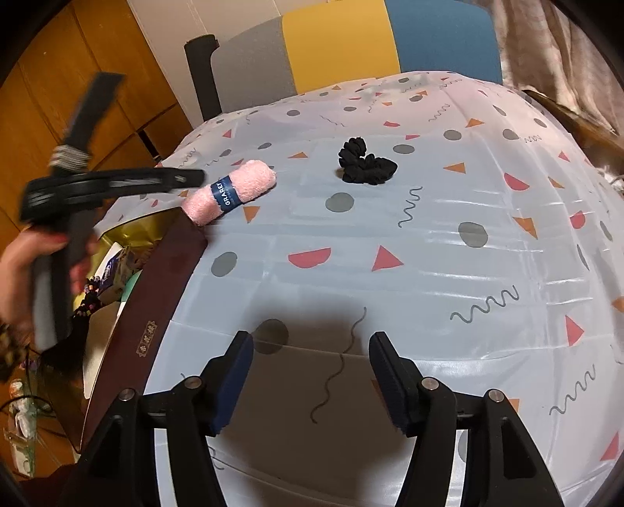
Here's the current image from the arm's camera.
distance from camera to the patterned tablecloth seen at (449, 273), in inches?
approximately 6.6 in

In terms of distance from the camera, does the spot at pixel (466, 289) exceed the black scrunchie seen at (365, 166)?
no

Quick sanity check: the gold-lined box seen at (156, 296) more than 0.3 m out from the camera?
no

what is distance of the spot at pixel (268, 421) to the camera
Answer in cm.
approximately 13.8 cm

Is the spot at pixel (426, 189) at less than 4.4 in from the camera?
no

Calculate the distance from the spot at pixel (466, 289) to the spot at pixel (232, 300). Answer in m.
approximately 0.196 m

